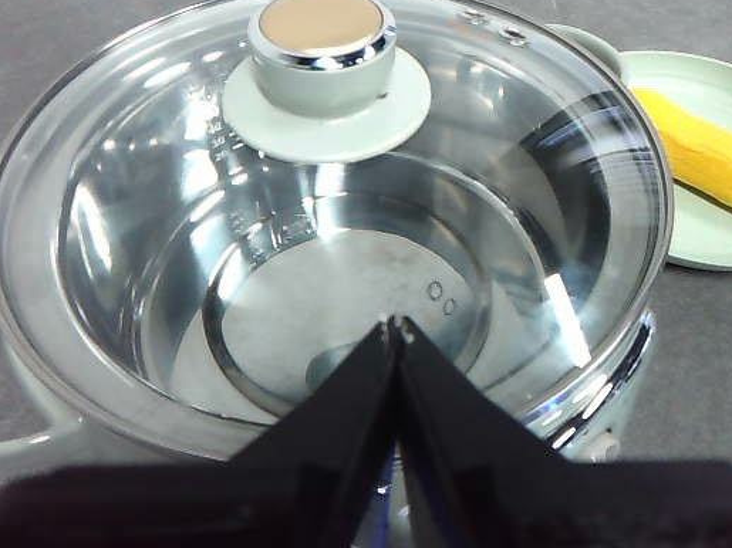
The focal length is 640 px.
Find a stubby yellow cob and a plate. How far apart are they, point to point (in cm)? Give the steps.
Stubby yellow cob: at (712, 158), depth: about 38.7 cm
Plate: at (715, 239), depth: about 38.7 cm
Gap in the image plane: about 4.8 cm
Depth gap = 38.7 - 38.7 = 0.0 cm
Total distance = sqrt(gap in the image plane^2 + depth gap^2) = sqrt(4.8^2 + 0.0^2) = 4.8 cm
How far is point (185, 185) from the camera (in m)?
0.30
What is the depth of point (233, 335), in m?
0.28
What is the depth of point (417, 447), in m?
0.10
